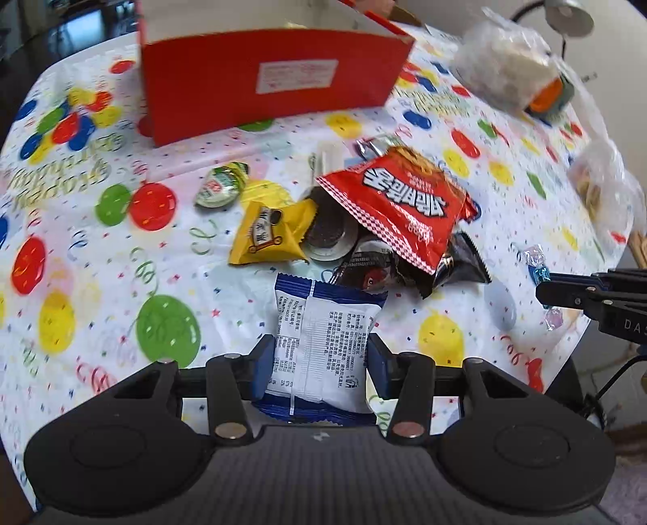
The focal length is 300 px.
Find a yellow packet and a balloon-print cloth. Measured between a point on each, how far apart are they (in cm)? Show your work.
Yellow packet: pixel (266, 238), depth ≈ 20.2 cm
Balloon-print cloth: pixel (115, 274), depth ≈ 18.3 cm
Gap across the image ≈ 11.4 cm
Depth gap = 20.2 - 18.3 = 1.9 cm
Straight-line distance = √(gap across the image² + depth gap²) = √(11.4² + 1.9²) = 11.6 cm
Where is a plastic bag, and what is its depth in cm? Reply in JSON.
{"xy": [504, 62], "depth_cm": 38.7}
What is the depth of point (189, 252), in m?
0.20
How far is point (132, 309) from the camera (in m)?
0.18
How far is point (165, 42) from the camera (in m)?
0.15
